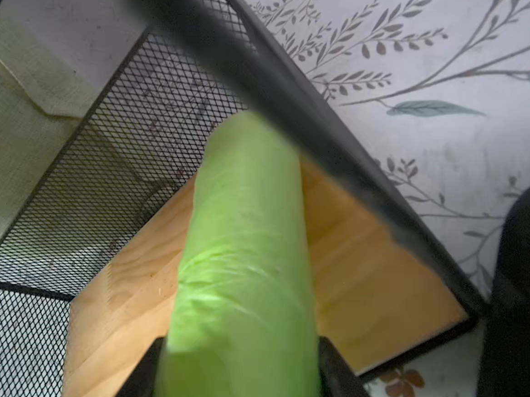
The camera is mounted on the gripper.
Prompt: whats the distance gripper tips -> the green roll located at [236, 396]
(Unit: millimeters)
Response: 25

